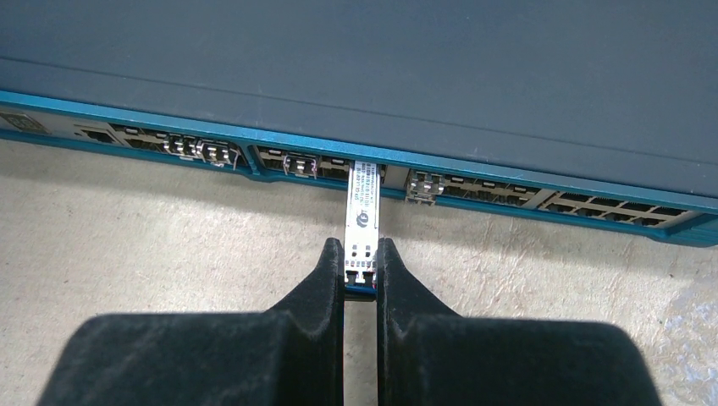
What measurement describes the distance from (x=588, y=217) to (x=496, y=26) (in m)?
0.10

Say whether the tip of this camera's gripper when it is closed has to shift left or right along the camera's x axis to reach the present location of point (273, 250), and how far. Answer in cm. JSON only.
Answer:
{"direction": "left", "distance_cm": 4.2}

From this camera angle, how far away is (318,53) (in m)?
0.17

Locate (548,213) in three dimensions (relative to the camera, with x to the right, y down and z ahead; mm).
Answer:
(91, 3, 182)

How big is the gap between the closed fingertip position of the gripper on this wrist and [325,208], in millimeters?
47

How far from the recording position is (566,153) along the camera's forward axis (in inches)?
6.06

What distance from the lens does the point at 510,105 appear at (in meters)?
0.16

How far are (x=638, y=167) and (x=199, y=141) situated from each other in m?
0.18

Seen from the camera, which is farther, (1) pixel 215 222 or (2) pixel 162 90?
(1) pixel 215 222

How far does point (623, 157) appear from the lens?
15.5 centimetres

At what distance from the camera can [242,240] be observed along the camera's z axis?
0.572ft

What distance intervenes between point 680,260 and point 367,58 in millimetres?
185

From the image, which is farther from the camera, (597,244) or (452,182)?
(597,244)

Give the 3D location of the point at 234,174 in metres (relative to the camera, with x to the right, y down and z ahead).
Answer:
(-0.067, -0.017, 0.186)

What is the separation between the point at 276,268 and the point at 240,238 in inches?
0.90

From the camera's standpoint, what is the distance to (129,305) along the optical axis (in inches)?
6.32

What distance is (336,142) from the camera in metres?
0.15

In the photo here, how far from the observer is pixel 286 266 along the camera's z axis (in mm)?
171

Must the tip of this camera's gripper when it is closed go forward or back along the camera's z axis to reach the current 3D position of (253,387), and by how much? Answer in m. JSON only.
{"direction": "back", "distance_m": 0.111}

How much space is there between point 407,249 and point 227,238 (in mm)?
86

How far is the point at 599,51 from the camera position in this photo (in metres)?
0.18

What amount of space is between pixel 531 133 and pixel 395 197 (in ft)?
0.22

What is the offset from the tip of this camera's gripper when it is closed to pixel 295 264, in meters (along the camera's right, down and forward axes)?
(-0.031, 0.000, 0.024)

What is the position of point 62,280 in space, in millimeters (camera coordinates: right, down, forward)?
(-136, 32, 162)

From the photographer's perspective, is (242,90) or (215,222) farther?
(215,222)
